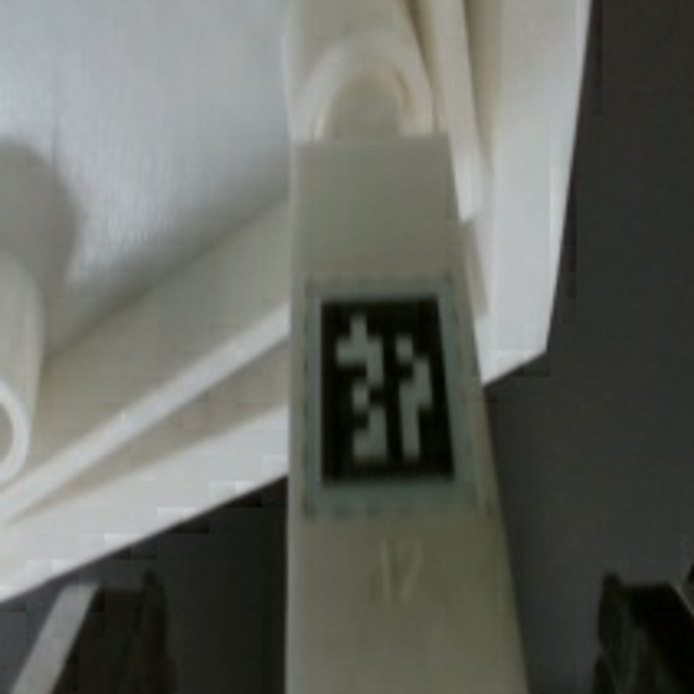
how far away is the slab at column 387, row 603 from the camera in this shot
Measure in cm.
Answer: 7.1
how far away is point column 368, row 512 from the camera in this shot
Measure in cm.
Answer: 7.5
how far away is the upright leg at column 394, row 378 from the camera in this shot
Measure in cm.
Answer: 8.2
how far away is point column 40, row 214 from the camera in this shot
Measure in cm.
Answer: 14.4
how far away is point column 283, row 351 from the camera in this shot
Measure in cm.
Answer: 16.0
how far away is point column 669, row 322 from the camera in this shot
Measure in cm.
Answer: 22.3
